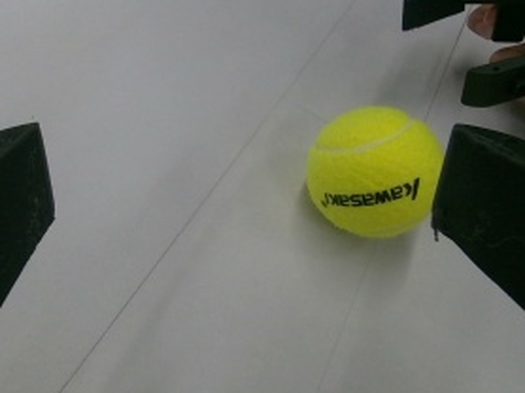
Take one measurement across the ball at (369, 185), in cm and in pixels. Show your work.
Real span ≈ 6.3 cm
Edge pixels: (360, 234), (385, 106)
Apparent span = √((385 - 360)² + (234 - 106)²) = 130 px
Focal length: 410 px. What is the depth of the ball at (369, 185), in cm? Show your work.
Depth = focal length · real span / apparent span = 410 · 6.3 / 130 = 19.9 cm
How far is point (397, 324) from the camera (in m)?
0.205
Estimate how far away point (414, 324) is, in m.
0.207
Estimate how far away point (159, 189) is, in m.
0.221
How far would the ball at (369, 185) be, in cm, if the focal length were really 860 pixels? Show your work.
Depth = focal length · real span / apparent span = 860 · 6.3 / 130 = 41.7 cm
